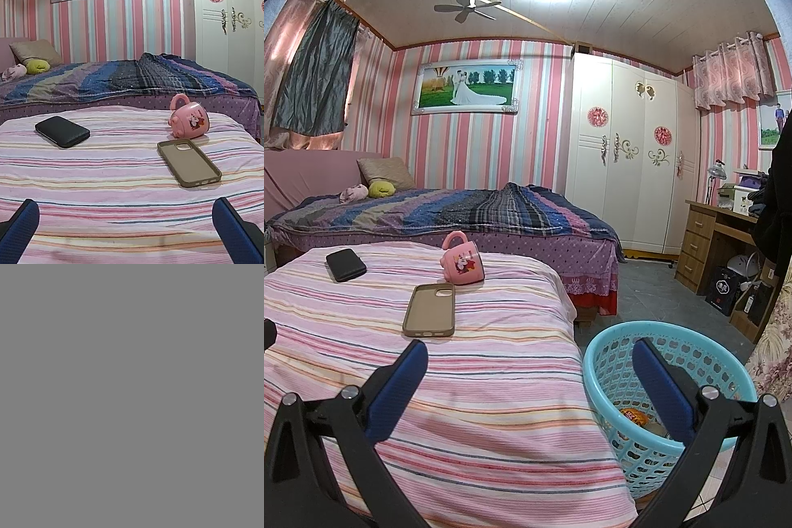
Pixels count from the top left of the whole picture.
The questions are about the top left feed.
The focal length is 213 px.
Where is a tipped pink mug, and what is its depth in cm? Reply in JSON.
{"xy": [190, 117], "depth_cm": 43.9}
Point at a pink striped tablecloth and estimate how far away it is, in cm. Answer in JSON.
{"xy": [111, 198], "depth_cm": 29.8}
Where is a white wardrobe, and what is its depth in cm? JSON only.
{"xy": [238, 19], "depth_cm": 192.8}
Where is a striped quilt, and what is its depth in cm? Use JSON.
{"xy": [111, 81], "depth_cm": 111.1}
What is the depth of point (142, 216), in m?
0.264
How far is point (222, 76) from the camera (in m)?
1.230
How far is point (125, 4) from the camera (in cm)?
248.7
